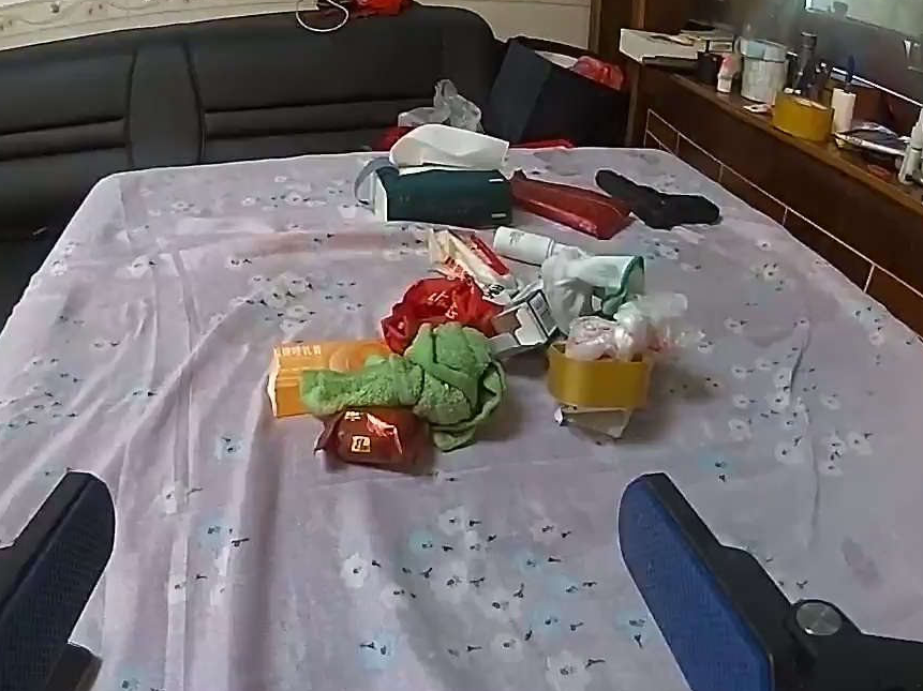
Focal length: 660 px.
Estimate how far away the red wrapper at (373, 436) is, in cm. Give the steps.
Real size ≈ 6.7 cm
Edges: (324, 429), (428, 444)
Apparent size = √((428 − 324)² + (444 − 429)²) = 105 px
Depth = focal length × real size ÷ apparent size = 660 × 6.7 ÷ 105 = 42.1 cm
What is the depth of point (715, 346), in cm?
52.6
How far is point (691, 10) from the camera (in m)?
1.382
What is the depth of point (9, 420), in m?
0.433
